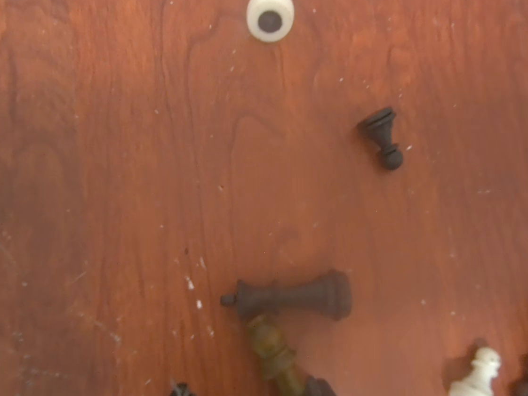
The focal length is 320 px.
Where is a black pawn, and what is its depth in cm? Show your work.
Pixel: (374, 126)
Edge pixels: (372, 114), (402, 162)
Apparent size = √((402 − 372)² + (162 − 114)²) = 57 px
Physical size ≈ 2.4 cm
Depth = focal length × physical size ÷ apparent size = 320 × 2.4 ÷ 57 = 13.5 cm
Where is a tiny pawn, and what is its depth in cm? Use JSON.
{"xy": [468, 391], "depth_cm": 12.9}
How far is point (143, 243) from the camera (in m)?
0.13
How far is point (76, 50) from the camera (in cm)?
13.6
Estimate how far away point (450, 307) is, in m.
0.14
